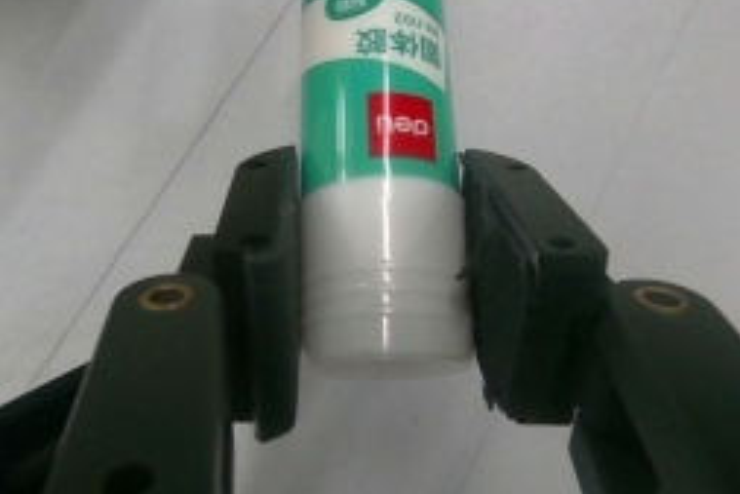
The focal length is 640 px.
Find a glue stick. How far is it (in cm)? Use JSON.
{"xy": [384, 311], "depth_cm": 8.4}
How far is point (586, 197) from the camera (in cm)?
15.6
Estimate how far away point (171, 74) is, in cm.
15.2
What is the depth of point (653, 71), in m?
0.17
